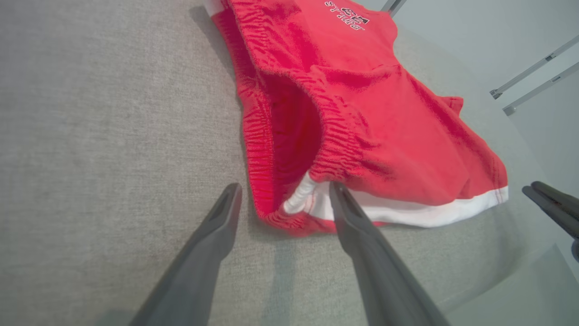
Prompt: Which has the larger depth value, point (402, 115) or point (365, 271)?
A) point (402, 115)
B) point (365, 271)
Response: A

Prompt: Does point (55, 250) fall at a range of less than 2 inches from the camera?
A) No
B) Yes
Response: A

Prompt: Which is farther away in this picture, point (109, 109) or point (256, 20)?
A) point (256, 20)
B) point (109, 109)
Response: A

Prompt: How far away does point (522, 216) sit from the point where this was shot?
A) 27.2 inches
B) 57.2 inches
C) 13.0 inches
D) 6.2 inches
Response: C

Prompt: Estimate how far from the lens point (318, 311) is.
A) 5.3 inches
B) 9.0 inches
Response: A

